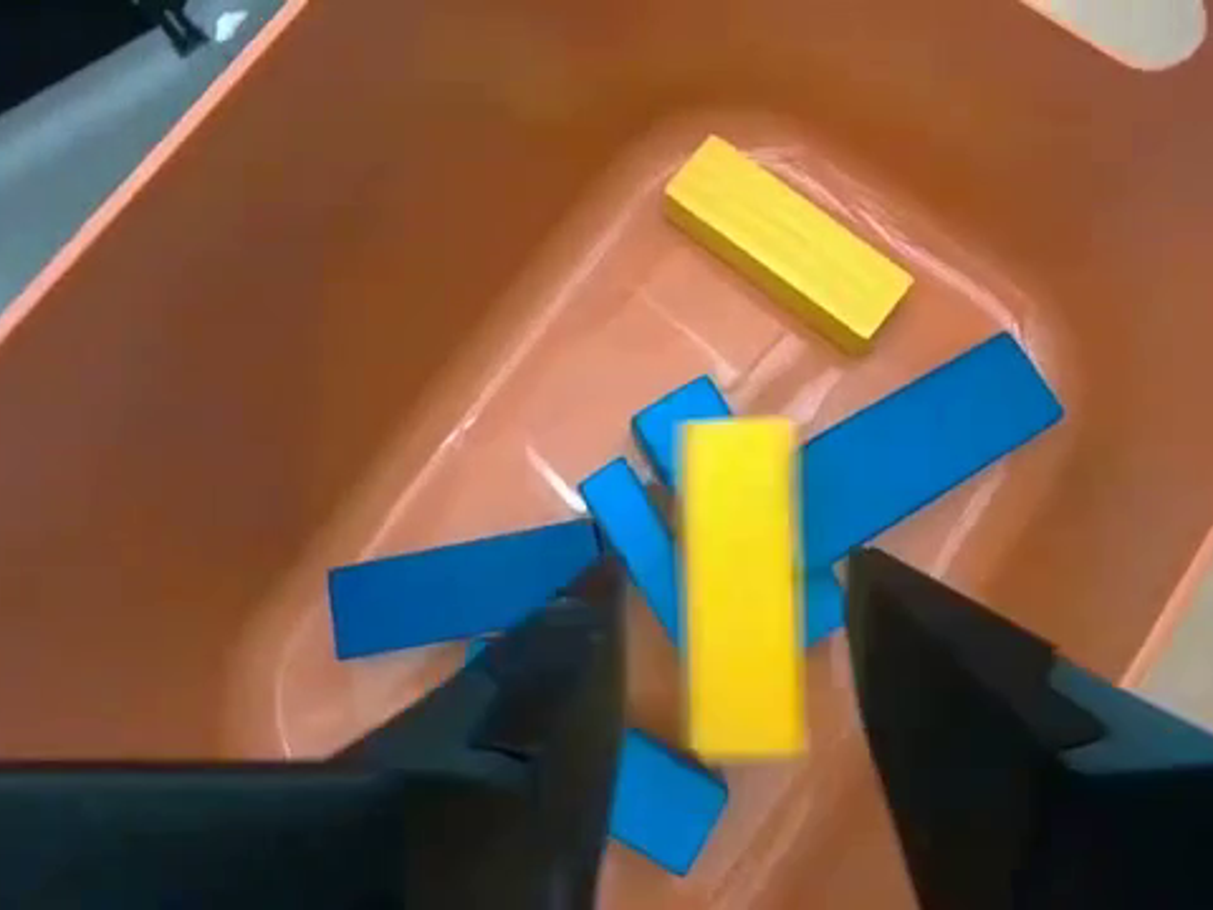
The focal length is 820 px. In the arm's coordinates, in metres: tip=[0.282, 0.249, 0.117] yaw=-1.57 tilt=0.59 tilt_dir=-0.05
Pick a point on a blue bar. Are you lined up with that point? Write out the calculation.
Blue bar: at (453, 592)
Where the gripper would land: (694, 627)
Error right in the image ~ -0.060 m
Error up in the image ~ 0.011 m
Image right, in the arm's axes = (cos(yaw), sin(yaw)) = (cos(-1.57), sin(-1.57)) = (0.001, -1.000)
Image up, in the arm's axes = (-sin(yaw), cos(yaw)) = (1.000, 0.001)
Move = error right * image right + error up * image up = -0.060 * (0.001, -1.000) + 0.011 * (1.000, 0.001) = (0.011, 0.060) m
New position = tip + move = (0.282, 0.249) + (0.011, 0.060) = (0.293, 0.309) m
Length of the move = sqrt(0.011**2 + 0.060**2) = 0.061 m
Lined up (within 0.02 m)? 0.061 >= 0.02, so no
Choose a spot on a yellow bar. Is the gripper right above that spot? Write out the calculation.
Yellow bar: at (739, 211)
Where the gripper would land: (694, 627)
Error right in the image ~ 0.017 m
Error up in the image ~ 0.117 m
Image right, in the arm's axes = (cos(yaw), sin(yaw)) = (cos(-1.57), sin(-1.57)) = (0.001, -1.000)
Image up, in the arm's axes = (-sin(yaw), cos(yaw)) = (1.000, 0.001)
Move = error right * image right + error up * image up = 0.017 * (0.001, -1.000) + 0.117 * (1.000, 0.001) = (0.117, -0.017) m
New position = tip + move = (0.282, 0.249) + (0.117, -0.017) = (0.399, 0.232) m
Length of the move = sqrt(0.117**2 + (-0.017)**2) = 0.118 m
Lined up (within 0.02 m)? 0.118 >= 0.02, so no
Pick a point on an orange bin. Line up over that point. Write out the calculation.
Orange bin: at (312, 375)
Where the gripper would land: (694, 627)
Error right in the image ~ -0.085 m
Error up in the image ~ 0.055 m
Image right, in the arm's axes = (cos(yaw), sin(yaw)) = (cos(-1.57), sin(-1.57)) = (0.001, -1.000)
Image up, in the arm's axes = (-sin(yaw), cos(yaw)) = (1.000, 0.001)
Move = error right * image right + error up * image up = -0.085 * (0.001, -1.000) + 0.055 * (1.000, 0.001) = (0.055, 0.085) m
New position = tip + move = (0.282, 0.249) + (0.055, 0.085) = (0.337, 0.334) m
Length of the move = sqrt(0.055**2 + 0.085**2) = 0.101 m
Lined up already (within 0.02 m)? 0.101 >= 0.02, so no
